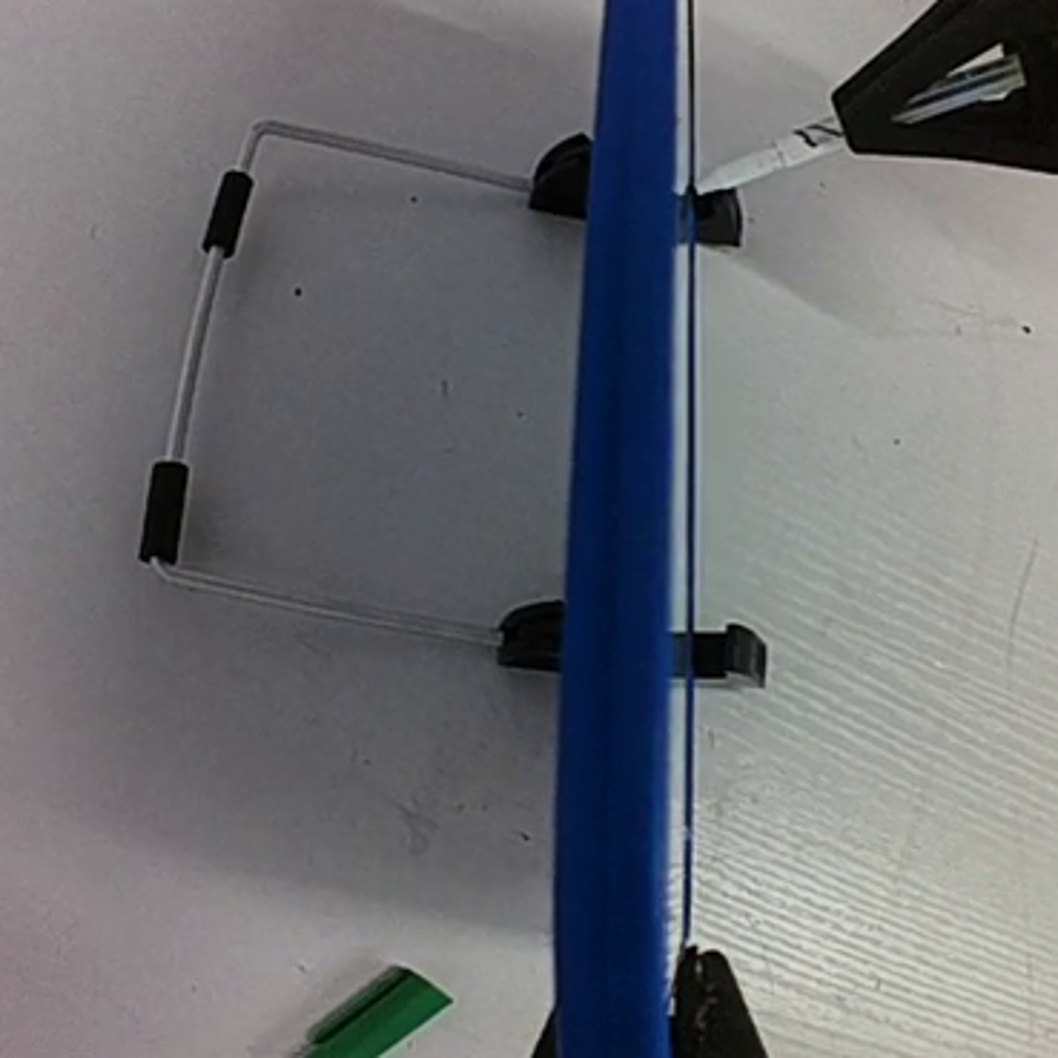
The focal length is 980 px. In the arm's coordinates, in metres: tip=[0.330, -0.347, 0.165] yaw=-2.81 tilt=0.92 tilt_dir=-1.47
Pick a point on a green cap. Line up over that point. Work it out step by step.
Green cap: at (377, 1027)
Where the gripper would land: (482, 941)
Gap right in the image ~ -0.026 m
Gap up in the image ~ -0.025 m
Image right, in the arm's axes = (cos(yaw), sin(yaw)) = (cos(-2.81), sin(-2.81)) = (-0.946, -0.326)
Image up, in the arm's axes = (-sin(yaw), cos(yaw)) = (0.326, -0.946)
Move = gap right * image right + gap up * image up = -0.026 * (-0.946, -0.326) + (-0.025) * (0.326, -0.946) = (0.016, 0.032) m
New position = tip + move = (0.330, -0.347) + (0.016, 0.032) = (0.346, -0.315) m
Distance to move = sqrt(0.016**2 + 0.032**2) = 0.036 m
Lined up already (within 0.02 m)? 0.036 >= 0.02, so no
